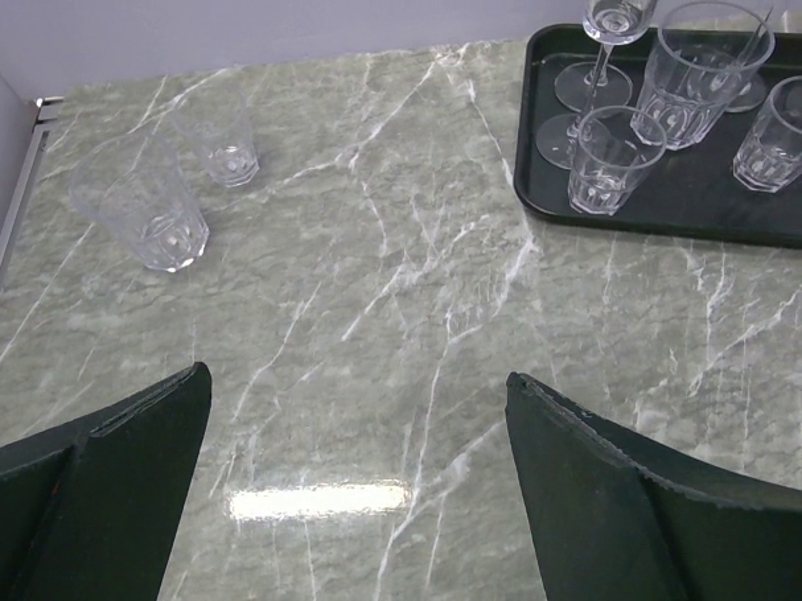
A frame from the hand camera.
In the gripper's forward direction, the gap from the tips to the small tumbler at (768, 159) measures 290 mm.
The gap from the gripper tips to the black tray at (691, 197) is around 419 mm.
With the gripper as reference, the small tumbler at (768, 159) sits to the right.
